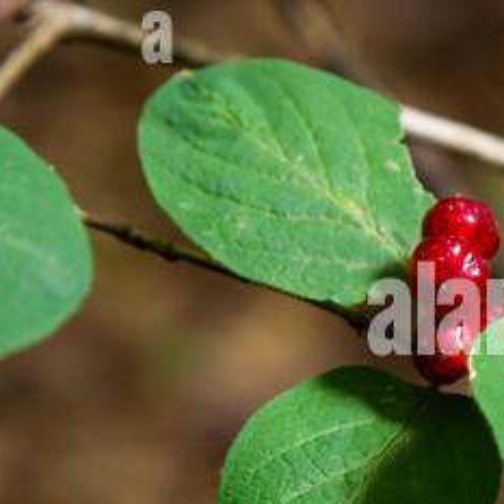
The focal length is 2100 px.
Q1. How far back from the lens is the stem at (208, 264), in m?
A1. 0.235

